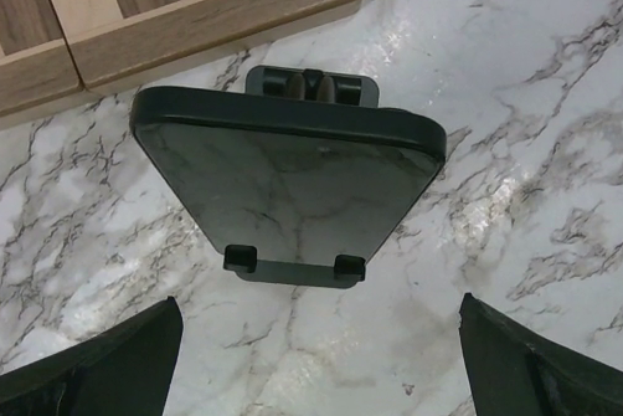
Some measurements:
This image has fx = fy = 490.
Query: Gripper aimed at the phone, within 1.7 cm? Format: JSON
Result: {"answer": false}
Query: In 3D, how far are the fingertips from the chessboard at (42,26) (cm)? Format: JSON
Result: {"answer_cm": 19.8}
